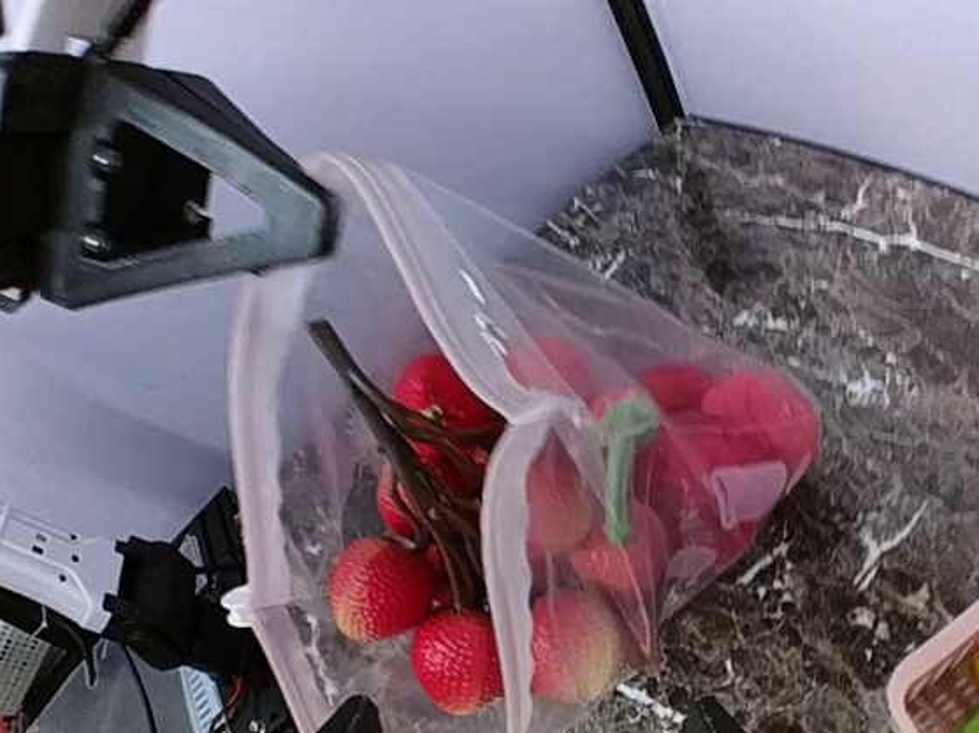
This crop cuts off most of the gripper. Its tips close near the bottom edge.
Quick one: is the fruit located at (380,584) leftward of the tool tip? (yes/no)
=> Yes.
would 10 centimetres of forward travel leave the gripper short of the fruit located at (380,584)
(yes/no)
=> No.
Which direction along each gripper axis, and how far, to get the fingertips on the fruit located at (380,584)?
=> Left: 5.0 centimetres, down: 4.3 centimetres and forward: 8.7 centimetres.
